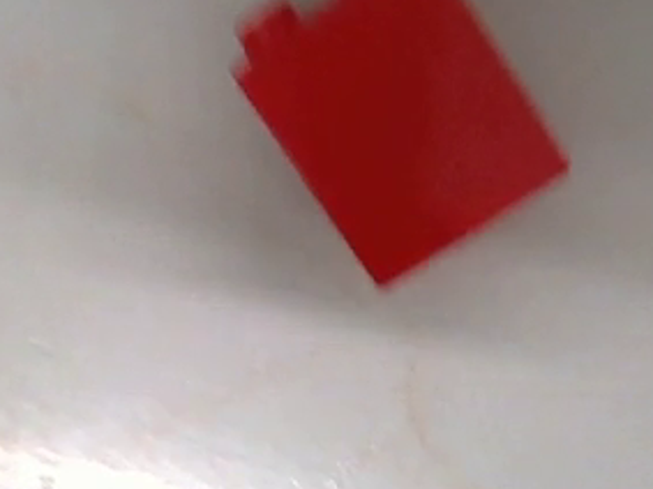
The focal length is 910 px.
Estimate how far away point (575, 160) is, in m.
0.14
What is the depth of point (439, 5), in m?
0.12
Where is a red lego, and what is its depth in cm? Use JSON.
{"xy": [388, 98], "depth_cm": 12.5}
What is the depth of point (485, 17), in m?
0.14
